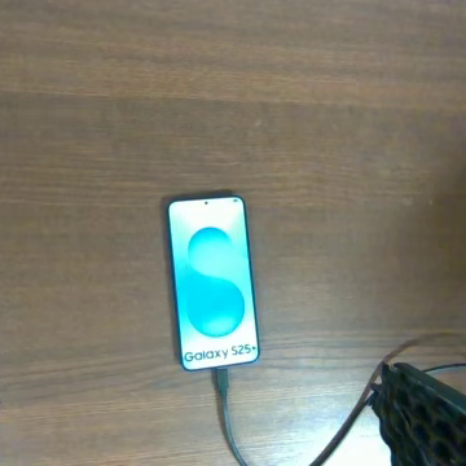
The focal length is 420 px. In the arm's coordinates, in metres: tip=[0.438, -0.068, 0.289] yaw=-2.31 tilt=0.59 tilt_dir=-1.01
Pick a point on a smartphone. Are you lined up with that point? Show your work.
Smartphone: at (206, 220)
Spot straight below the gripper: (131, 303)
Error right in the image ~ 0.068 m
Error up in the image ~ 0.078 m
Image right, in the arm's axes = (cos(yaw), sin(yaw)) = (cos(-2.31), sin(-2.31)) = (-0.674, -0.739)
Image up, in the arm's axes = (-sin(yaw), cos(yaw)) = (0.739, -0.674)
Move = error right * image right + error up * image up = 0.068 * (-0.674, -0.739) + 0.078 * (0.739, -0.674) = (0.012, -0.103) m
Goal = tip + move = (0.438, -0.068) + (0.012, -0.103) = (0.450, -0.171) m
Distance to move = sqrt(0.012**2 + (-0.103)**2) = 0.104 m
Lined up (within 0.02 m)? 0.104 >= 0.02, so no
